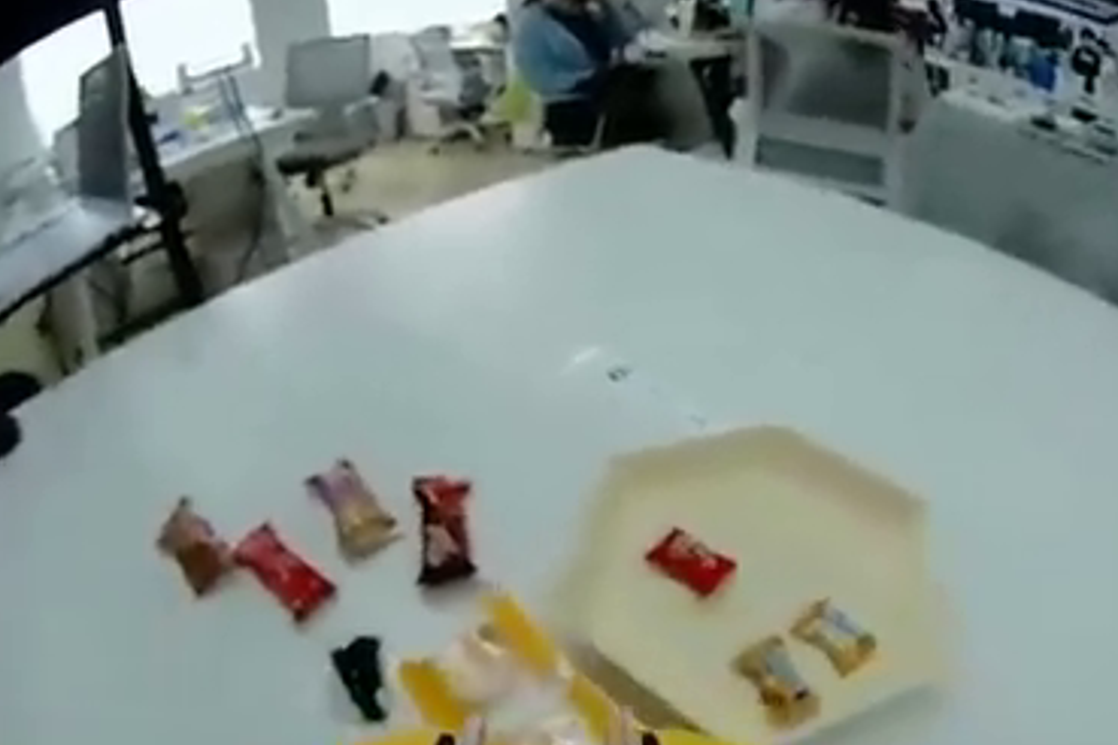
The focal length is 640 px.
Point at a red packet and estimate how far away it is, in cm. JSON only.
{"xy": [701, 567], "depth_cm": 33.3}
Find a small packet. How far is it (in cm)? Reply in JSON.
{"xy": [265, 552], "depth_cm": 36.3}
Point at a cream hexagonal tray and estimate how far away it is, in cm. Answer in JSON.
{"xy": [810, 522], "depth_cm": 36.0}
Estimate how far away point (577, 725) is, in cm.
26.6
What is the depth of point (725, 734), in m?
0.265
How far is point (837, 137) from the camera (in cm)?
151.8
